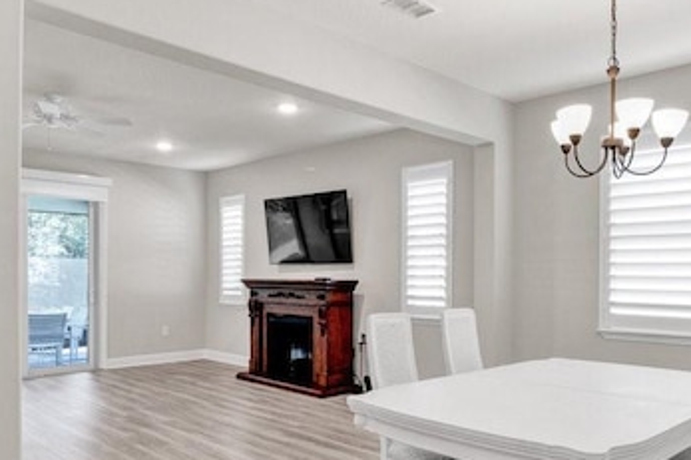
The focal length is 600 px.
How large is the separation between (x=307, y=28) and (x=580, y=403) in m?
2.54

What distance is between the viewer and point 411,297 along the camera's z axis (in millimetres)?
5930

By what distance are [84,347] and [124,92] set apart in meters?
4.28

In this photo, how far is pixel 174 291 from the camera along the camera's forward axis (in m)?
8.29

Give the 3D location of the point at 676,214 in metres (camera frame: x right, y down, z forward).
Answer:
(2.28, -0.10, 4.19)

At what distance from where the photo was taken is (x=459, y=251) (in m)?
5.59

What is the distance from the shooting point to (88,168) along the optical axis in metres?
7.54

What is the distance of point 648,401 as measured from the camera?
239cm

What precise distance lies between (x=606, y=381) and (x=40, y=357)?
274 inches

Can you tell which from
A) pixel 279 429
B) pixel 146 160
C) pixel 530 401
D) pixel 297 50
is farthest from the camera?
pixel 146 160

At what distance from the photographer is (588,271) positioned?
464 cm

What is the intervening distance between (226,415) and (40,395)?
7.04 ft

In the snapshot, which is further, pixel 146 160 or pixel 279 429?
pixel 146 160

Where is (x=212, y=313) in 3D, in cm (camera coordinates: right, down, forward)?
(-189, 120, 846)

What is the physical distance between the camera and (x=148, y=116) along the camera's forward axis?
5750 millimetres

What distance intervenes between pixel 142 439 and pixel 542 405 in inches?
126

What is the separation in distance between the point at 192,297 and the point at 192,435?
13.6 ft

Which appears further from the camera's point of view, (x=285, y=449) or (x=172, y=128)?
(x=172, y=128)

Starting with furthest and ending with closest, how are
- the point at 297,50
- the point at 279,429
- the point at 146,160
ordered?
the point at 146,160 > the point at 279,429 > the point at 297,50

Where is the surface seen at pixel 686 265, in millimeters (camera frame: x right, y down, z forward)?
(2335, 256, 4123)

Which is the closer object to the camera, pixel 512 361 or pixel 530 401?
pixel 530 401

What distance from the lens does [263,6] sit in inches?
134

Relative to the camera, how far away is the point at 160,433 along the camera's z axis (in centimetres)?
456
